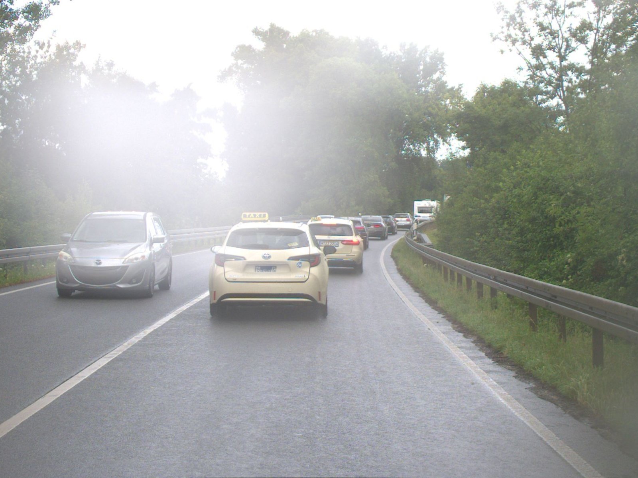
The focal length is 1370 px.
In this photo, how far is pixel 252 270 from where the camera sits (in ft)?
63.3

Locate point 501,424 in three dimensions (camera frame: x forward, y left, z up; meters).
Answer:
(10.30, -1.37, -1.39)

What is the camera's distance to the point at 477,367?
14.1 metres

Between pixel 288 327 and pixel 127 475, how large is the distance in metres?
10.7

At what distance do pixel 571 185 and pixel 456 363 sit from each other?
31.2ft

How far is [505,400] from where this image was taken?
11.6m

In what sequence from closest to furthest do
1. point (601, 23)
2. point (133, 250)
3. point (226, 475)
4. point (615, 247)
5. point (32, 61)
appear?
point (226, 475)
point (615, 247)
point (133, 250)
point (601, 23)
point (32, 61)

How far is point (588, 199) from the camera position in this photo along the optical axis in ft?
73.1

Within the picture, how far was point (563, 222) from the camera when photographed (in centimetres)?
2281

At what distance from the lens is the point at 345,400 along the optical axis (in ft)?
38.3

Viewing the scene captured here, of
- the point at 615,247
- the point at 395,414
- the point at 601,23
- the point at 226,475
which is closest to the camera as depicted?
the point at 226,475

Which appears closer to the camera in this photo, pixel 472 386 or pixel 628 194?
pixel 472 386

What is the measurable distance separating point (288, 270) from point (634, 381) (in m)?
7.66

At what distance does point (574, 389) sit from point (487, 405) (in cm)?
84

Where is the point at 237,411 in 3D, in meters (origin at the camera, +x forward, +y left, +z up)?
(11.03, 0.66, -1.39)

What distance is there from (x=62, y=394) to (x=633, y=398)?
4.74 meters

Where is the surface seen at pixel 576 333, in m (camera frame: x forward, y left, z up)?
(15.26, -2.87, -1.04)

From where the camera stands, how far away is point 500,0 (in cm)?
4931

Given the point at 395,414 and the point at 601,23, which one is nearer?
the point at 395,414

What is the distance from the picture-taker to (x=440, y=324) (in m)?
19.8

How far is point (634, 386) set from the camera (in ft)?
39.6

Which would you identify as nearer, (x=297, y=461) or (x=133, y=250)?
(x=297, y=461)

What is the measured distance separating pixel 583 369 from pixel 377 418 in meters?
3.32
